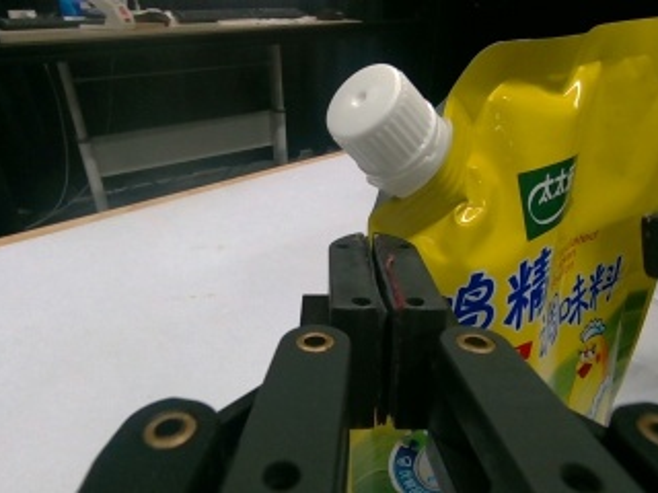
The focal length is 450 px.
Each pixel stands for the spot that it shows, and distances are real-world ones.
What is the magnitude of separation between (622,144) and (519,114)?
0.173 ft

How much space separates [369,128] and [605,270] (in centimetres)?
12.2

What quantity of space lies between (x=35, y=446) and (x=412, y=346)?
24.6 centimetres

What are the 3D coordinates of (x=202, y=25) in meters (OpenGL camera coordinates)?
(-0.350, 0.612, -1.227)

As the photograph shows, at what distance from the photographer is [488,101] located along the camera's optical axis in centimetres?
11.4

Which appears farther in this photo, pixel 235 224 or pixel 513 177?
pixel 235 224

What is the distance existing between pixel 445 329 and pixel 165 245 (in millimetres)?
370

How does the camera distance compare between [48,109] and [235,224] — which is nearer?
[235,224]

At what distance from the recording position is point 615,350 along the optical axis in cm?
18.9

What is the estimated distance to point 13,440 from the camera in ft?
0.773

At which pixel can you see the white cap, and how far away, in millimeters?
(389, 128), 99 millimeters

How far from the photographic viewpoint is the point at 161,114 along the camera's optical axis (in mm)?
1568

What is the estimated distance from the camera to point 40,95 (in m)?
1.444

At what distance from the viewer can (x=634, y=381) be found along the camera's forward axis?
274 millimetres

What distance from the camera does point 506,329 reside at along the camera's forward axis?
0.432 ft

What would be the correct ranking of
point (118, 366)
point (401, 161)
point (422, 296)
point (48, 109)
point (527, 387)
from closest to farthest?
point (527, 387), point (422, 296), point (401, 161), point (118, 366), point (48, 109)

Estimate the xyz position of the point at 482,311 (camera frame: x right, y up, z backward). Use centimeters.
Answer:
(4.2, -1.8, -12.4)

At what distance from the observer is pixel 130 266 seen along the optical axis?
0.377 meters
